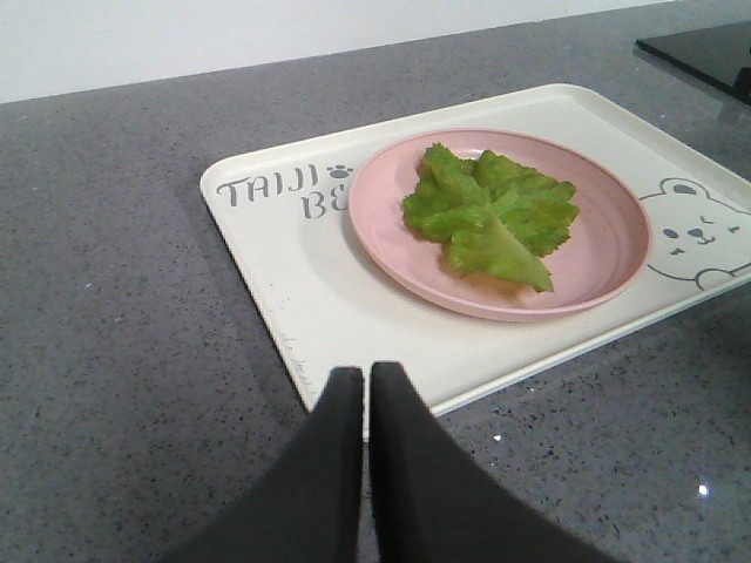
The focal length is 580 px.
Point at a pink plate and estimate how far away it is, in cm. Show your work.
Position in the image: (603, 255)
Edge pixels: (350, 195), (647, 254)
Span in pixels = sqrt((647 - 350)^2 + (254 - 195)^2) = 303 px
Actual span: about 19.2 cm
Distance from the camera = focal length * actual span / span in pixels = 580 * 19.2 / 303 = 36.8 cm
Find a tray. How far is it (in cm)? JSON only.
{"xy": [332, 310], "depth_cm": 35.0}
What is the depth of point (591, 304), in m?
0.32
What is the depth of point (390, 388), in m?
0.10
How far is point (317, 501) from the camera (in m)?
0.07
